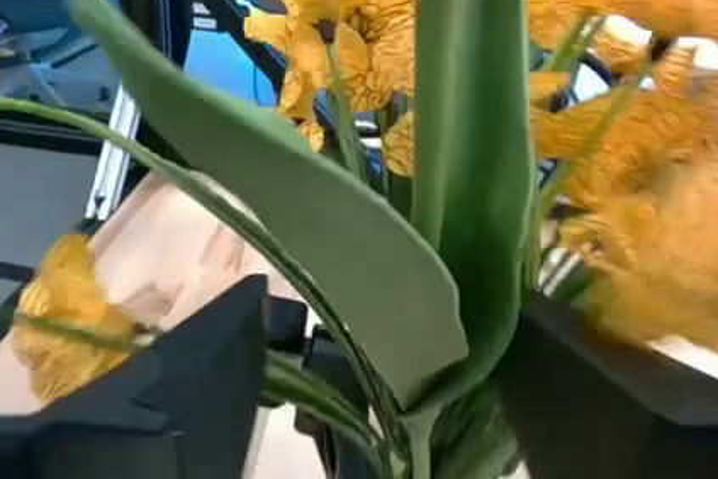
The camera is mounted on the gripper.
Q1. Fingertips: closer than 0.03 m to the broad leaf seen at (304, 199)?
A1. No.

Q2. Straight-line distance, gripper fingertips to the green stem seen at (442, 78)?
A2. 2.0 in from the fingertips.

